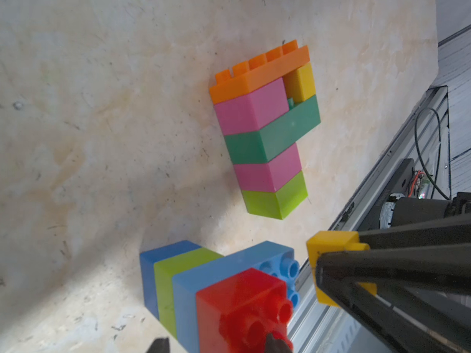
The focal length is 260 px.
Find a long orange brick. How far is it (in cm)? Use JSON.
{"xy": [268, 66], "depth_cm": 14.1}
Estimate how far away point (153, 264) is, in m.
0.13
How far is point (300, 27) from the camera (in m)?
0.20
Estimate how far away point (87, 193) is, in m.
0.12
